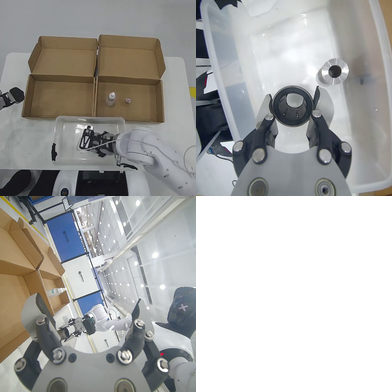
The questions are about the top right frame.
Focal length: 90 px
Prompt: Report the point-to-point distance between pixel (375, 118) and the silver metal bushing at (333, 73).
Options: 8.3 centimeters | 5.8 centimeters
Response: 8.3 centimeters

Prompt: please estimate depth for pixel (265, 40)
Options: 172.9 centimeters | 38.7 centimeters | 81.9 centimeters | 18.3 centimeters
Response: 18.3 centimeters

Prompt: please estimate depth for pixel (373, 122)
Options: 11.3 centimeters | 20.1 centimeters
Response: 11.3 centimeters

Prompt: For the silver metal bushing at (333, 73) and pixel (338, 135), which is farther from the camera?
Options: the silver metal bushing at (333, 73) | pixel (338, 135)
Response: pixel (338, 135)

Prompt: Is pixel (320, 109) more in the foreground than pixel (243, 15)?
Options: Yes | No
Response: Yes

Prompt: What's the camera depth reading for pixel (375, 118)?
Options: 5.1 centimeters | 7.4 centimeters | 15.4 centimeters | 10.7 centimeters
Response: 10.7 centimeters

Prompt: How far is pixel (228, 23) from me, looking through this camera?
Options: 19.6 centimeters | 13.7 centimeters | 9.6 centimeters | 27.9 centimeters
Response: 13.7 centimeters

Prompt: Using depth, how far is pixel (373, 122) from pixel (320, 109)?
Options: 12.1 centimeters | 8.6 centimeters | 17.1 centimeters | 24.2 centimeters
Response: 8.6 centimeters

